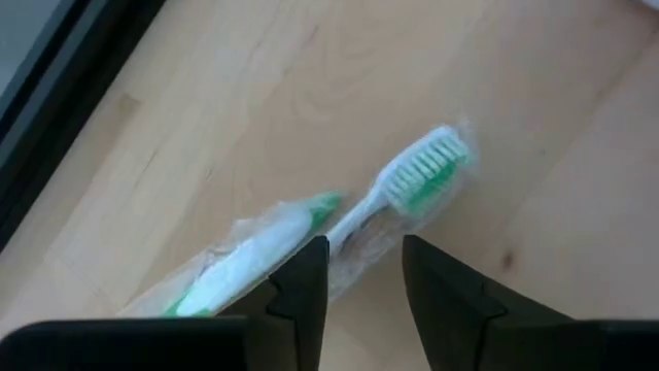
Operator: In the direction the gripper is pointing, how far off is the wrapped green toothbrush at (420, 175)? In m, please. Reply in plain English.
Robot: Depth-wise, along the approach, the wrapped green toothbrush at (420, 175) lies in front of the fingers by 0.005 m.
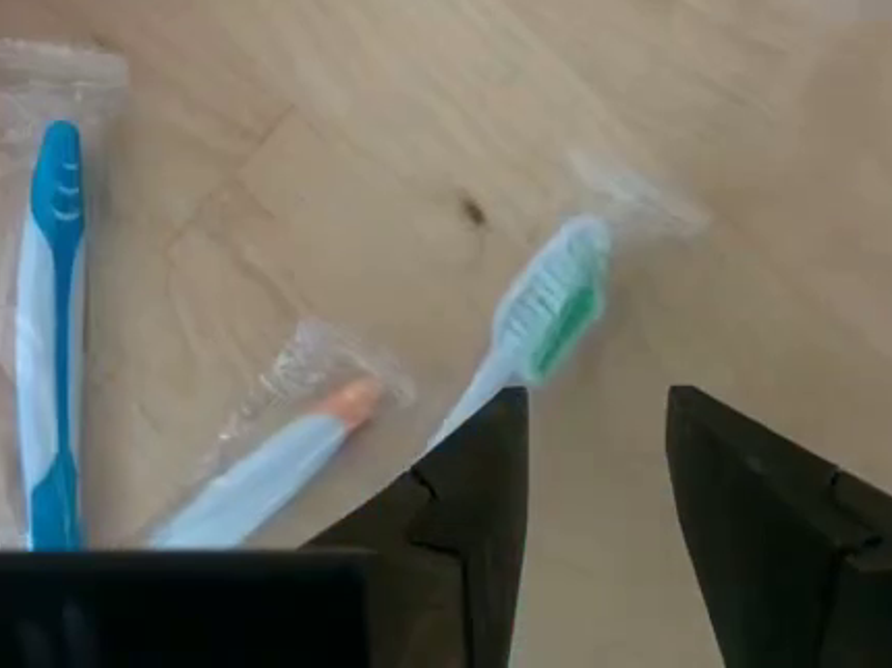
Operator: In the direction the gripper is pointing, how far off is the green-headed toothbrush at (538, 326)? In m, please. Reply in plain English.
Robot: Depth-wise, along the approach, the green-headed toothbrush at (538, 326) lies in front of the fingers by 0.025 m.
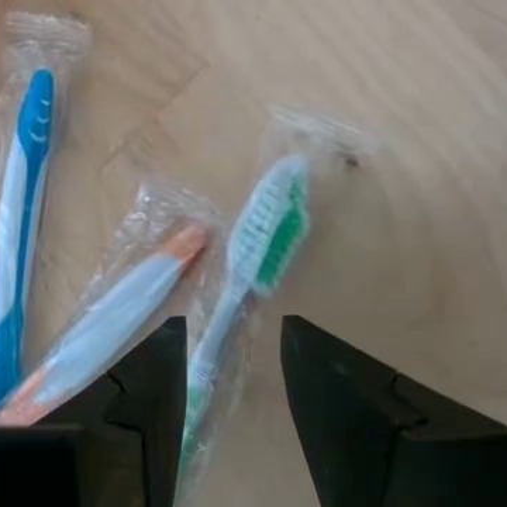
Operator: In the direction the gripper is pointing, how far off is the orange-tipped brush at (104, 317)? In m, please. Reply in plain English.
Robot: Depth-wise, along the approach, the orange-tipped brush at (104, 317) lies in front of the fingers by 0.026 m.
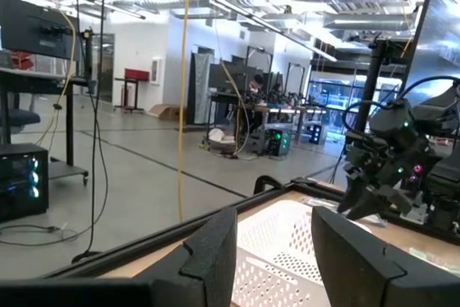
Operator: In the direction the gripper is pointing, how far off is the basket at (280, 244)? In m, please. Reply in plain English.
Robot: Depth-wise, along the approach, the basket at (280, 244) lies in front of the fingers by 0.317 m.
